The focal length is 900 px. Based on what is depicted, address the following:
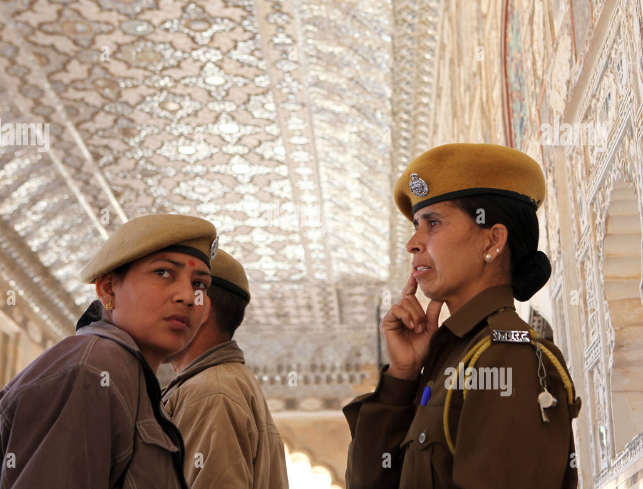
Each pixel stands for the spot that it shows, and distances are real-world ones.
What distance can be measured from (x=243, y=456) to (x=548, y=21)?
194cm

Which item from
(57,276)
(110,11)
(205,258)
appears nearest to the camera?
(205,258)

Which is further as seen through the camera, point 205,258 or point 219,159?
point 219,159

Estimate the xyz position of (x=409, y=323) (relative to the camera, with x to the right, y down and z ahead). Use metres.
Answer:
(0.17, 0.15, 1.72)

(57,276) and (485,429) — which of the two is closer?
(485,429)

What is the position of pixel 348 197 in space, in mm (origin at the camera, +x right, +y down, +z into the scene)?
(337, -589, 11283)

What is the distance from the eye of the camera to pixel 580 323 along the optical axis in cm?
292

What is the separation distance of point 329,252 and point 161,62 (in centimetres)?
443

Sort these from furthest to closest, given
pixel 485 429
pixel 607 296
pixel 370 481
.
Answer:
pixel 607 296
pixel 370 481
pixel 485 429

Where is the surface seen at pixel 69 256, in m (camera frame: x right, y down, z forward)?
(-3.43, 0.16, 12.15)

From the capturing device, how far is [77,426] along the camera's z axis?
1.45 m

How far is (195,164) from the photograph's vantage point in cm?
1053

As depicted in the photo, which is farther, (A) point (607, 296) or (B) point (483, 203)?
(A) point (607, 296)

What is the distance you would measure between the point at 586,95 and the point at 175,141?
782 cm

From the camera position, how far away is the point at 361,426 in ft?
5.54

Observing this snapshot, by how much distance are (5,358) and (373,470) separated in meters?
10.4

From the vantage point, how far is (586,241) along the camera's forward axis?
2.76 meters

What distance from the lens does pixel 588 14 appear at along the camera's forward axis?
2.52m

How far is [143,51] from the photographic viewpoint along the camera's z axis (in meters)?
8.63

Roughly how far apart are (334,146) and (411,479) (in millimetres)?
8847

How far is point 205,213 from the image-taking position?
38.0 ft

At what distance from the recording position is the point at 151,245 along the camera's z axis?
6.05 ft

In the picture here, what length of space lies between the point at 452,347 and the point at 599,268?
1.07m
